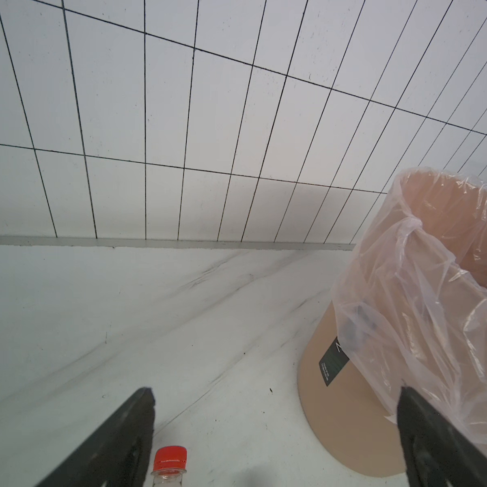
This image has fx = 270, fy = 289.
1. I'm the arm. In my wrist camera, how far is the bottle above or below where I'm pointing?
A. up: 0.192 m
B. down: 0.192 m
B.
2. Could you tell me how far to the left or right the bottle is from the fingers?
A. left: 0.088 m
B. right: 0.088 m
A.
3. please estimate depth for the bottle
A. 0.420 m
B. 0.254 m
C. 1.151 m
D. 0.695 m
B.
